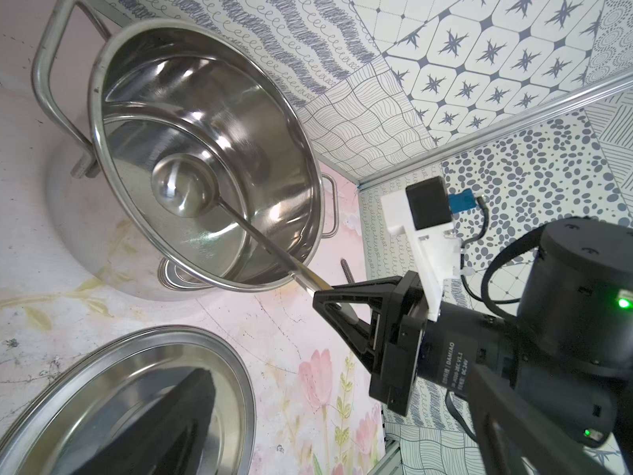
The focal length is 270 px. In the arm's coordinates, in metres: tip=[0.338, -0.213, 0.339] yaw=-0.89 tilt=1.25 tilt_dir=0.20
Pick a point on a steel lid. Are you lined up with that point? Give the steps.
Steel lid: at (113, 384)
Where the gripper would land if it went straight down: (74, 392)
Error right in the picture ≈ 0.028 m
Error up in the picture ≈ 0.007 m
Picture right, in the arm's axes = (cos(yaw), sin(yaw)) = (cos(-0.89), sin(-0.89)) = (0.629, -0.777)
Picture up, in the arm's axes = (-sin(yaw), cos(yaw)) = (0.777, 0.629)
Move = error right · picture right + error up · picture up = 0.028 · (0.629, -0.777) + 0.007 · (0.777, 0.629) = (0.023, -0.017) m
Target = tip + move = (0.338, -0.213) + (0.023, -0.017) = (0.361, -0.230) m
Length of the move = √(0.023² + (-0.017)²) = 0.029 m
Lined up (within 0.02 m)? 0.029 ≥ 0.02, so no
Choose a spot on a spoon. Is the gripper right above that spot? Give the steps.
Spoon: at (184, 183)
Where the gripper would land if it went straight down: (74, 392)
Error right in the picture ≈ 0.001 m
Error up in the picture ≈ 0.196 m
Picture right, in the arm's axes = (cos(yaw), sin(yaw)) = (cos(-0.89), sin(-0.89)) = (0.629, -0.777)
Picture up, in the arm's axes = (-sin(yaw), cos(yaw)) = (0.777, 0.629)
Move = error right · picture right + error up · picture up = 0.001 · (0.629, -0.777) + 0.196 · (0.777, 0.629) = (0.153, 0.123) m
Target = tip + move = (0.338, -0.213) + (0.153, 0.123) = (0.491, -0.090) m
Length of the move = √(0.153² + 0.123²) = 0.196 m
Lined up (within 0.02 m)? 0.196 ≥ 0.02, so no
